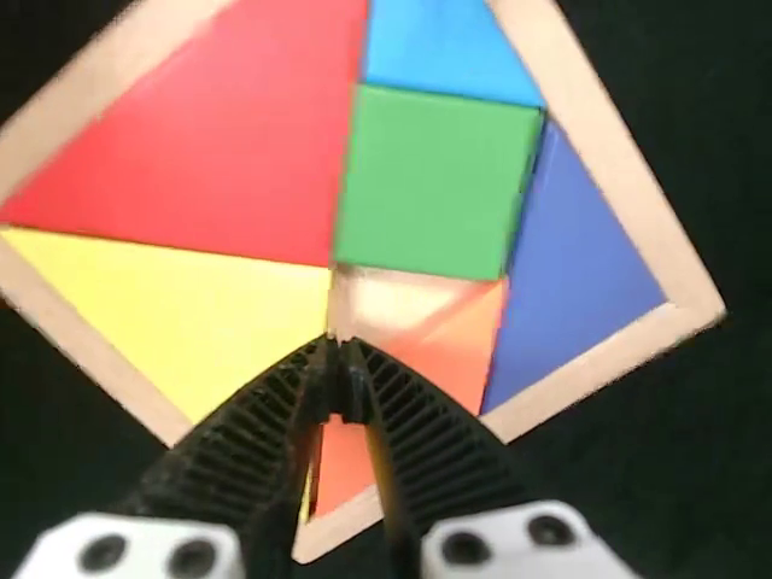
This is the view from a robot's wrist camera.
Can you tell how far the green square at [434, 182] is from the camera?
11.4 cm, roughly.
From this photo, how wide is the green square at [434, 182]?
Somewhere near 3.7 cm.
